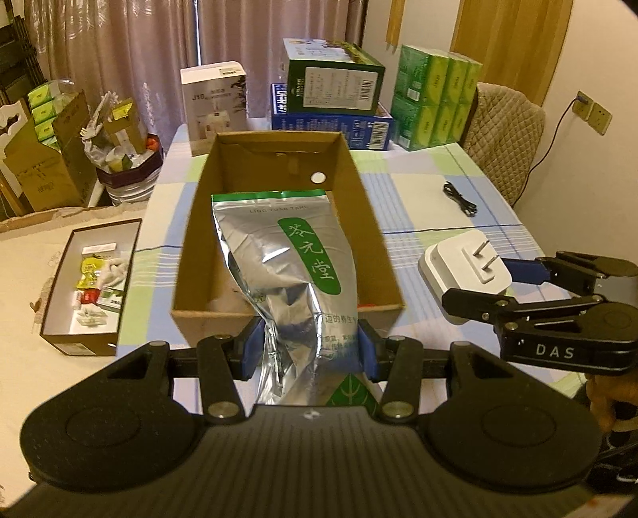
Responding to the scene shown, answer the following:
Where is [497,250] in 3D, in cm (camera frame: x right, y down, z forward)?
(36.8, -0.3, 50.5)

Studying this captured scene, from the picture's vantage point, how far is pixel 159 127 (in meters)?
1.453

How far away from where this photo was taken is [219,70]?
20.53 inches

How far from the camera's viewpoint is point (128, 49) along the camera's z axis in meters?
1.061

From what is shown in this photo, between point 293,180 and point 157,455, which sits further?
point 293,180

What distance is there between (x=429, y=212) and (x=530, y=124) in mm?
736

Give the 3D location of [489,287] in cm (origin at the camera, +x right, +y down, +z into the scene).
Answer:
(12.8, 2.6, 18.6)

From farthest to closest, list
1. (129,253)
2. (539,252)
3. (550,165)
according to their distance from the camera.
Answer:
(550,165) → (129,253) → (539,252)

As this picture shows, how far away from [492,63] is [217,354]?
105.7cm

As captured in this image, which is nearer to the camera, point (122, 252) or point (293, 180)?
point (293, 180)

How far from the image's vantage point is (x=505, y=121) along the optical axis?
0.785 metres

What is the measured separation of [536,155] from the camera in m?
0.895

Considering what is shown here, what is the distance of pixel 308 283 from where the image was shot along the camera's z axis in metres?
0.138

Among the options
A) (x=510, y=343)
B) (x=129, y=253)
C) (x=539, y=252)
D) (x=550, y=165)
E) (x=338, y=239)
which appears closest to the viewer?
(x=510, y=343)

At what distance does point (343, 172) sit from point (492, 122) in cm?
70.2

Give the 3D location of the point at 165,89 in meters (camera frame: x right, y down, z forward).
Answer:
(-0.798, -0.889, 1.311)

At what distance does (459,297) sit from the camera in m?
0.176

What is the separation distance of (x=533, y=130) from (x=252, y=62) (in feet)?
4.465

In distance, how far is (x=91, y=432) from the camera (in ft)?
0.135

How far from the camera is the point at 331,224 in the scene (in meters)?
0.178

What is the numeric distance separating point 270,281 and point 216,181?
0.365 metres

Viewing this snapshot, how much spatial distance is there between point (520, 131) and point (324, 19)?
107.5 cm

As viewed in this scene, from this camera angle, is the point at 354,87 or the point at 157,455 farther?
the point at 354,87
